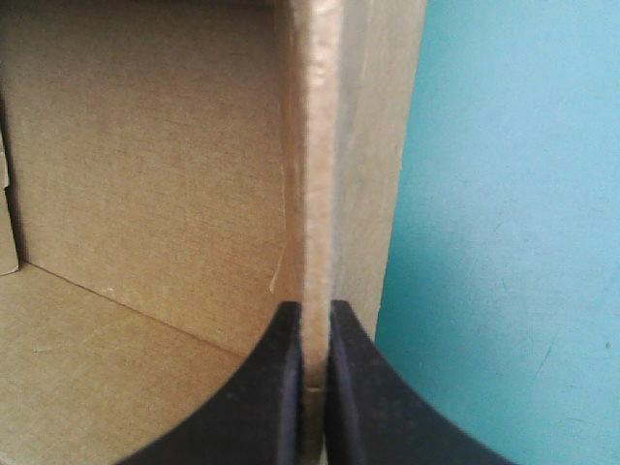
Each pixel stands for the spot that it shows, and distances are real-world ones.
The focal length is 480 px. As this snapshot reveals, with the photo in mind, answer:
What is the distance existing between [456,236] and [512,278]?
0.053m

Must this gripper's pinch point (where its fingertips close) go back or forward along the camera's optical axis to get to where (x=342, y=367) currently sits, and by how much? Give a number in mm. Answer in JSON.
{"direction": "back", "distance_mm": 35}

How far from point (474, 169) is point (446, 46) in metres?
0.131

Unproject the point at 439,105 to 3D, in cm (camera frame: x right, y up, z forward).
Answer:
(12.0, 9.7, 44.2)

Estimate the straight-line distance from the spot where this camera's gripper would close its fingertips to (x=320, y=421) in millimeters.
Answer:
21

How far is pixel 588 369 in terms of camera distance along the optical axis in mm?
343

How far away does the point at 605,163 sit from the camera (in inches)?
15.10

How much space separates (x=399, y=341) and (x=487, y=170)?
0.163 meters

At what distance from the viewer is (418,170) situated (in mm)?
427

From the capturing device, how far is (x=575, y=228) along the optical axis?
0.374m

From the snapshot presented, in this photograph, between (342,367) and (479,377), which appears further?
(479,377)

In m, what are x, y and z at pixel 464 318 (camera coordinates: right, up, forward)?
(0.122, -0.085, 0.378)

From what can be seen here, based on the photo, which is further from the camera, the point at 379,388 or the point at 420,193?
the point at 420,193

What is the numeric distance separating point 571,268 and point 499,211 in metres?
0.067

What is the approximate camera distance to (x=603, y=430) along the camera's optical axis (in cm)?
33.0

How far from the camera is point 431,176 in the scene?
1.385 ft

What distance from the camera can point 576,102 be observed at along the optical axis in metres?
0.407

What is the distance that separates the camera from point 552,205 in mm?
385

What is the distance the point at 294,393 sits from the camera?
87mm

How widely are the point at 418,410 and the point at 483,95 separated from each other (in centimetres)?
40.8

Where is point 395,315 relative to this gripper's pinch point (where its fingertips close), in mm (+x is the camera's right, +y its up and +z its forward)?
(70, -55, 272)

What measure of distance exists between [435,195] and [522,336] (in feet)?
0.429

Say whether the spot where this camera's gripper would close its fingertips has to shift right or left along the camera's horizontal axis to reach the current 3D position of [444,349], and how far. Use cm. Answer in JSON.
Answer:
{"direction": "right", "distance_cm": 10.4}

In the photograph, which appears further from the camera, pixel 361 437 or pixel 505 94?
pixel 505 94

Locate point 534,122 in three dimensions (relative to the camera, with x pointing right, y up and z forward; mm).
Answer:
(192, 75, 412)
